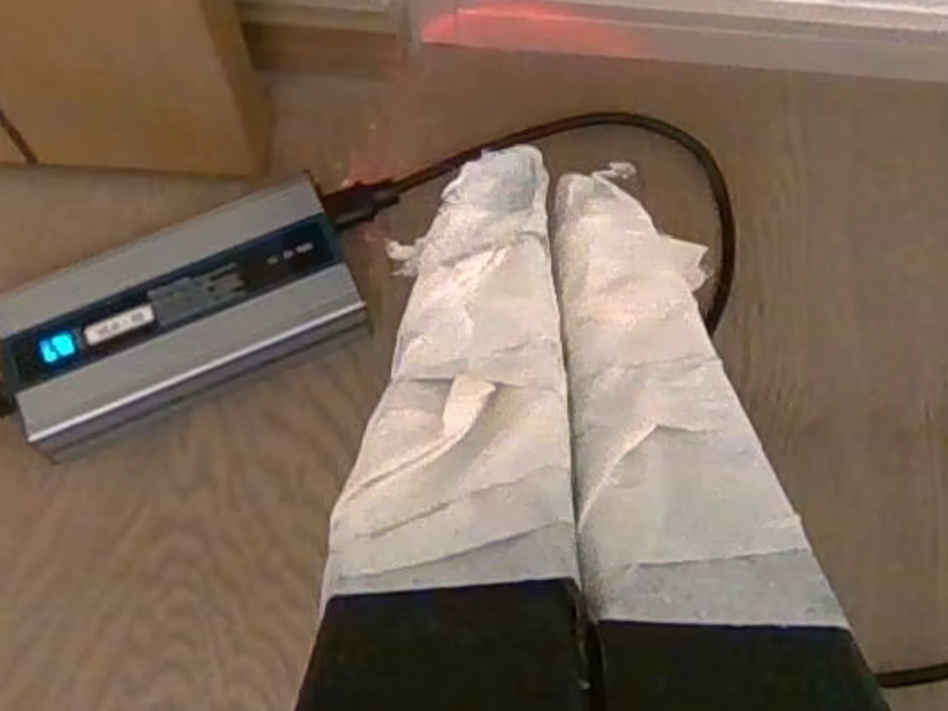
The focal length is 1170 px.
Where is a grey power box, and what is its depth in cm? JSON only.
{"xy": [180, 313], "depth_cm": 72.7}
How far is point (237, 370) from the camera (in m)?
0.726
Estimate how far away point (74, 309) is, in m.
0.727
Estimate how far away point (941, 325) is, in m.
0.759
